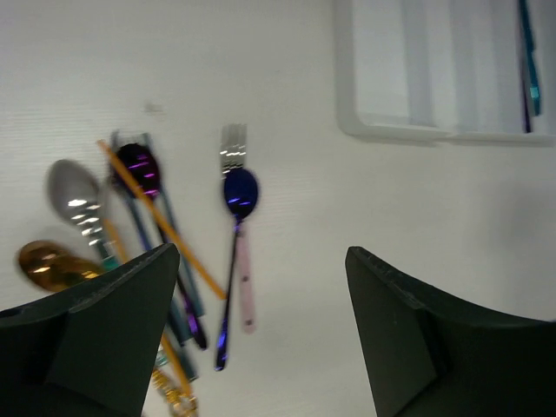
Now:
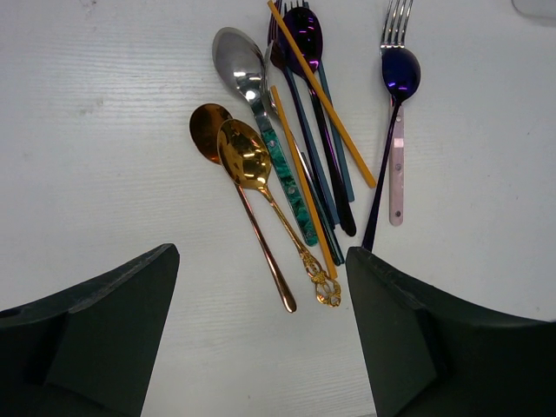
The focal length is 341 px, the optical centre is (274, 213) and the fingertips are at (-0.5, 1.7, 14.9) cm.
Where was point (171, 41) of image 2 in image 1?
out of view
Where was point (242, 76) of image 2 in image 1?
[79, 206]
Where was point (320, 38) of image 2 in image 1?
[156, 169]
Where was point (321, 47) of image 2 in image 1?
[158, 176]
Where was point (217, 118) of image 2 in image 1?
[50, 254]
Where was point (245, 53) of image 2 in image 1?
[81, 184]
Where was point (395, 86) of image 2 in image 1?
[236, 205]
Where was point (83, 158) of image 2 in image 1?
out of view
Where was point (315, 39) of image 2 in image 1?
[151, 171]
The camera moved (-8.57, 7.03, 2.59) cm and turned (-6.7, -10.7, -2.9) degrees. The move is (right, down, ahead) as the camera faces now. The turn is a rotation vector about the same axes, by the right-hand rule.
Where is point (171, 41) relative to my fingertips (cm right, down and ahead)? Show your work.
In image 1: out of view, so can't triangulate
Estimated depth ≈ 29.0 cm
Right of the camera ≈ -8.9 cm
Down from the camera ≈ -14.9 cm
From the fingertips = (right, down, depth) - fingertips = (-8.9, -14.9, 29.0) - (-0.5, 1.7, 14.9) = (-8.4, -16.6, 14.1) cm
Would closing now pinch that exact spot? no
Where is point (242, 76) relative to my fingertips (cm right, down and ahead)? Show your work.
In image 1: (79, 206)
Lens distortion: small
Corrected for the turn = (79, 206) rotated by (6.7, 10.7, 2.9) degrees = (156, 160)
Parallax in x = 156 - 242 = -86 px
Pixels from centre = 156 - 274 = -118 px
Depth = (focal length · move right - pixels from centre · move ahead) / parallax = (341 · (-8.57) - (-118) · 2.59) / (-86) = (-2922.37 - (-305.62)) / (-86) = -2616.75 / (-86) = 30.4 cm
Right of the camera = (x - centre x) · depth / focal length = (242 - 274) · 30.4 / 341 = -2.9 cm
Down from the camera = (y - centre y) · depth / focal length = (76 - 213) · 30.4 / 341 = -12.2 cm
From the fingertips = (right, down, depth) - fingertips = (-2.9, -12.2, 30.4) - (-0.5, 1.7, 14.9) = (-2.4, -13.9, 15.5) cm
Would closing now pinch that exact spot? no
